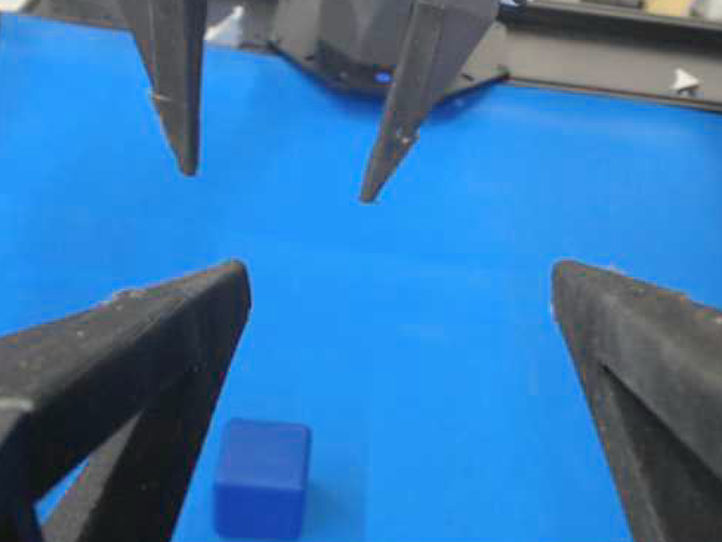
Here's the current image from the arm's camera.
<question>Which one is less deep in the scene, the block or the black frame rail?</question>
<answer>the block</answer>
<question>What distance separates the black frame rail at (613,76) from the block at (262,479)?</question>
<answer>53.2 centimeters</answer>
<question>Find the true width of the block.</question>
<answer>3.8 centimeters</answer>
